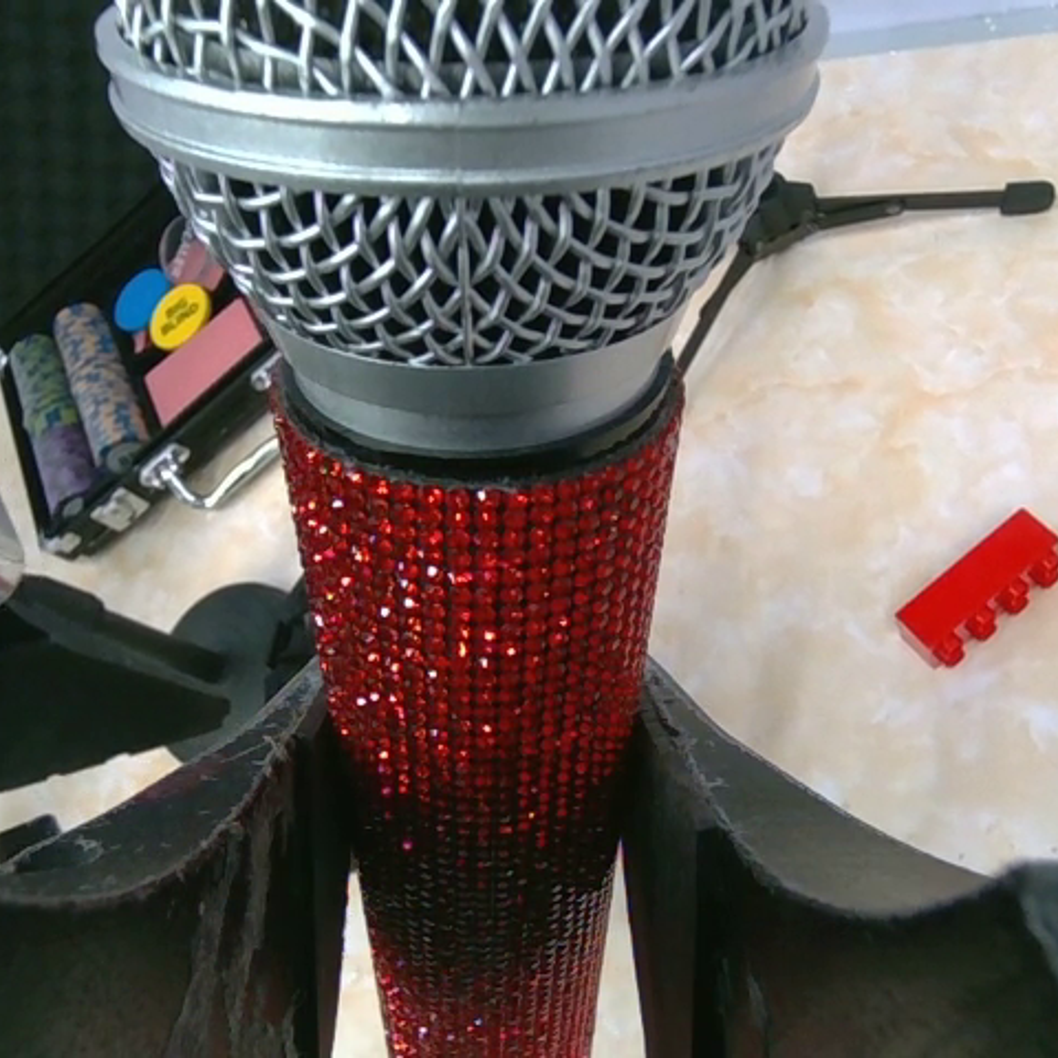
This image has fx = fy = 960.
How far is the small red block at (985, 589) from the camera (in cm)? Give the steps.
Real size ≈ 6.6 cm
Edges: (915, 647), (1053, 534)
Size in pixels = √((1053 - 915)² + (647 - 534)²) = 178 px
Distance from the camera = focal length × real size / size in pixels = 960 × 6.6 / 178 = 35.6 cm
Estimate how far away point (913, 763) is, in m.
0.376
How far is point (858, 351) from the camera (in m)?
0.455
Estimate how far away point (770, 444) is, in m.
0.457
